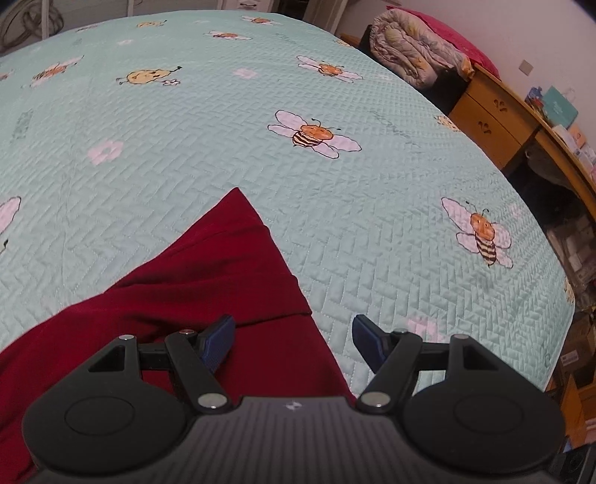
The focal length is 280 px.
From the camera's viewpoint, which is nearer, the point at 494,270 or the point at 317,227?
the point at 317,227

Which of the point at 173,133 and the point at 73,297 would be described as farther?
the point at 173,133

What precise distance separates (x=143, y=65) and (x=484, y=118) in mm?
1462

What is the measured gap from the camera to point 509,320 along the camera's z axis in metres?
0.318

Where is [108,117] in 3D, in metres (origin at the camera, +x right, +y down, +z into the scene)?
(-0.292, -0.214, 0.326)

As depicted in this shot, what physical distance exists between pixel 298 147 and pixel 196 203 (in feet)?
0.598

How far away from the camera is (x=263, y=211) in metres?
0.300

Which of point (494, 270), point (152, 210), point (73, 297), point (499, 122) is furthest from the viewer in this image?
point (499, 122)

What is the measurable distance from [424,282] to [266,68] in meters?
0.569

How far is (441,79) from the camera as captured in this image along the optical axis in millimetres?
1070

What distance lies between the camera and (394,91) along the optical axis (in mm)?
694

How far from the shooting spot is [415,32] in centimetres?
105.4

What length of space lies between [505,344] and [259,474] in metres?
0.403

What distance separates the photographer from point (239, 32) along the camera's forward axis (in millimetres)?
695

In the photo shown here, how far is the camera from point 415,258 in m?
0.326

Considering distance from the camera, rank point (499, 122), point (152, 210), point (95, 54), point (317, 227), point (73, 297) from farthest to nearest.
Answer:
1. point (499, 122)
2. point (95, 54)
3. point (317, 227)
4. point (152, 210)
5. point (73, 297)

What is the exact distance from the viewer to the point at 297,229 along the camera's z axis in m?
0.298

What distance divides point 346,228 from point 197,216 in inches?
6.62

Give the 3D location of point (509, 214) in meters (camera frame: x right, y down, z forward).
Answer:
(0.504, -0.090, 0.497)

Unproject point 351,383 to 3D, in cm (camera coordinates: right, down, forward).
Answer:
(5.0, 11.3, 21.7)

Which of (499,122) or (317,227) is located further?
(499,122)

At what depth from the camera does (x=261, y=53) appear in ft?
1.982

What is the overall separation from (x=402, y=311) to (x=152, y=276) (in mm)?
244
